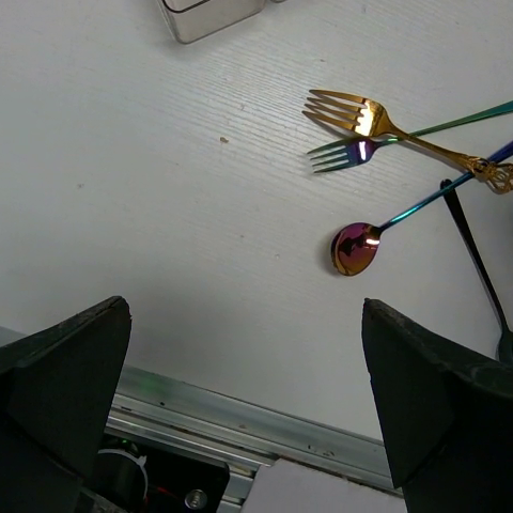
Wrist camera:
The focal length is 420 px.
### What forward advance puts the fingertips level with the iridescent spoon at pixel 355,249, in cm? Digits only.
14.2

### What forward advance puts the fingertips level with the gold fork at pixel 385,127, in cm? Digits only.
21.3

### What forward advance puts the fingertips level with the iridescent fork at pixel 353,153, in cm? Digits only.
20.6

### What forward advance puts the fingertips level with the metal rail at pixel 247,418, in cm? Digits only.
5.0

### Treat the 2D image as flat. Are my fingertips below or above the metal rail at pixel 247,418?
above

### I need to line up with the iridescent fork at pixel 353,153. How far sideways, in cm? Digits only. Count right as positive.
8.1

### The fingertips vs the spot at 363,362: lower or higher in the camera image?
higher

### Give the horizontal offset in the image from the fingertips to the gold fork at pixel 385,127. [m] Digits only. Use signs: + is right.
0.104

